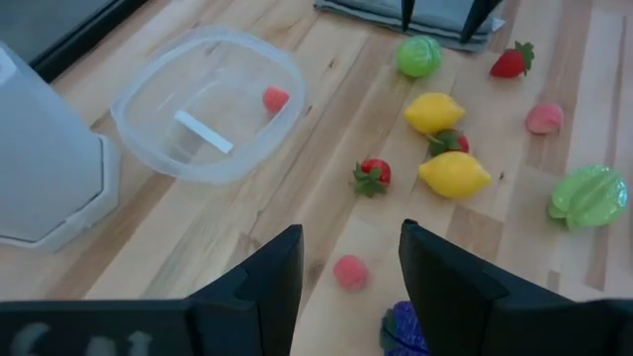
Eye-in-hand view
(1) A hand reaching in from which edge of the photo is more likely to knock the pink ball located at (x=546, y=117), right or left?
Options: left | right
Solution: right
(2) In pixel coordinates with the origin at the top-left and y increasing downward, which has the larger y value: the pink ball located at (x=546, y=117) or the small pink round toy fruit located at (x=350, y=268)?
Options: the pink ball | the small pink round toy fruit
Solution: the small pink round toy fruit
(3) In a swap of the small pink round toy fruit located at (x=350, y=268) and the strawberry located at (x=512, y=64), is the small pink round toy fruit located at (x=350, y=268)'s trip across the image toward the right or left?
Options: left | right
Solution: right
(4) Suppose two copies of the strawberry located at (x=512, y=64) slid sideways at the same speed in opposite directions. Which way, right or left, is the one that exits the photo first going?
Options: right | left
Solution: right
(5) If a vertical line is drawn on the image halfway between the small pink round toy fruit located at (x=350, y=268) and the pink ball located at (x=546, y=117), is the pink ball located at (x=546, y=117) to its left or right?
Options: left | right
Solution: right
